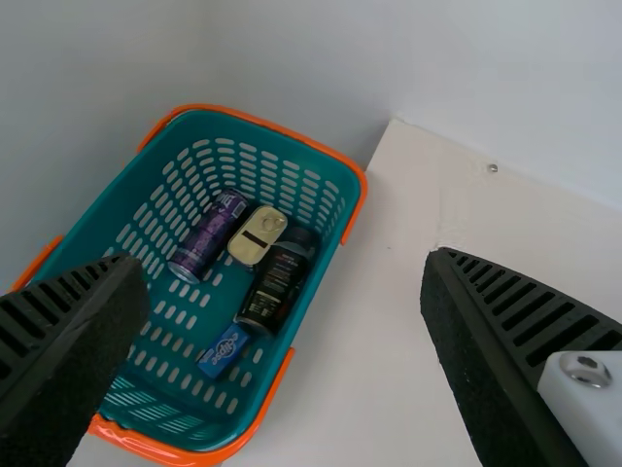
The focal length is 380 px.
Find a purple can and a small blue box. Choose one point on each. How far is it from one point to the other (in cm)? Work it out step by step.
Purple can: pixel (208, 238), depth ≈ 56.5 cm
Small blue box: pixel (224, 350), depth ≈ 52.2 cm
Gap across the image ≈ 15.6 cm
Depth gap = 56.5 - 52.2 = 4.3 cm
Total distance = √(gap across the image² + depth gap²) = √(15.6² + 4.3²) = 16.2 cm
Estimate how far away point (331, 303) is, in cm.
45.1
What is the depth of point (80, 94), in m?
0.474
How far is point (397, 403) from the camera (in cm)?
40.5
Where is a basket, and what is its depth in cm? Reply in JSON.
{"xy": [215, 415], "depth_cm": 50.4}
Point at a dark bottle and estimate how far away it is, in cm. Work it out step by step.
Pixel: (286, 265)
Edge pixels: (255, 329), (303, 229)
Size in pixels = √((303 - 255)² + (329 - 229)²) = 111 px
Real size ≈ 16.8 cm
Depth = focal length · real size / size in pixels = 380 · 16.8 / 111 = 57.5 cm
